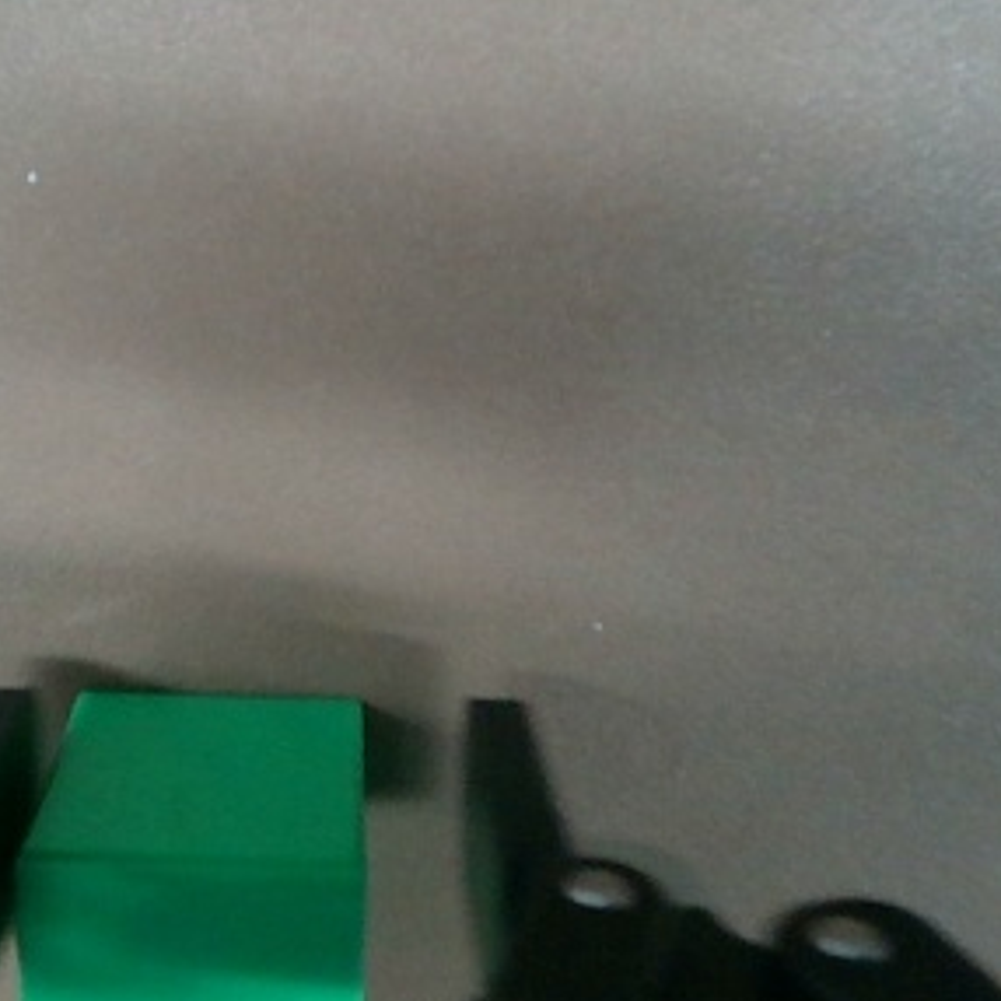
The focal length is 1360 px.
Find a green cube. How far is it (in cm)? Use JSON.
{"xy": [194, 866], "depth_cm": 12.4}
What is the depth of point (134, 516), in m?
0.156
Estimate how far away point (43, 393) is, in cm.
15.3
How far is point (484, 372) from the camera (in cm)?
15.1
